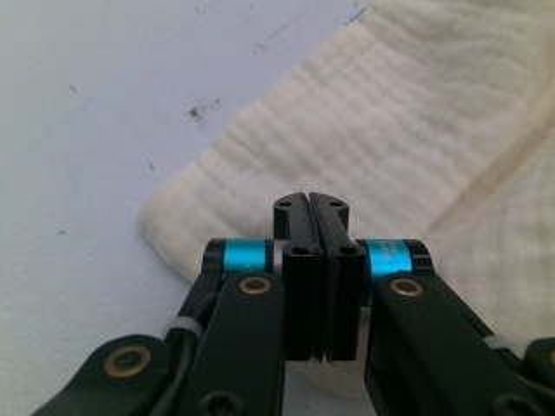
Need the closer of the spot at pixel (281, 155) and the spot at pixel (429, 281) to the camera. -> the spot at pixel (429, 281)
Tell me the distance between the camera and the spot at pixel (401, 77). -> 5.8 inches
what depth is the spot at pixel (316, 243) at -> 3.4 inches
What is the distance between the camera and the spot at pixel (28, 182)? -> 5.6 inches
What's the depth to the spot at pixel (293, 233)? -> 3.4 inches
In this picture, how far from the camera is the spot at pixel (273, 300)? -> 2.7 inches
